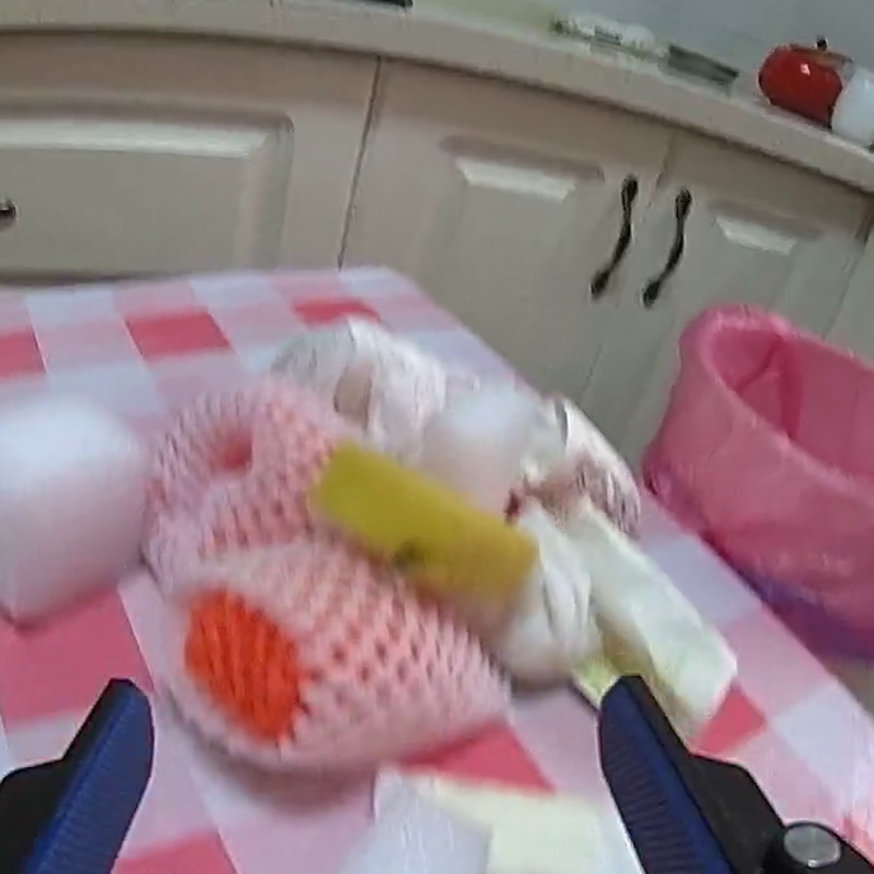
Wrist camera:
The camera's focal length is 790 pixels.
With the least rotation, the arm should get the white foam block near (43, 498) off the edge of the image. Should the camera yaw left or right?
Right.

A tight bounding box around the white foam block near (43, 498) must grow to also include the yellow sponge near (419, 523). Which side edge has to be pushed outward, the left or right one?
Right.

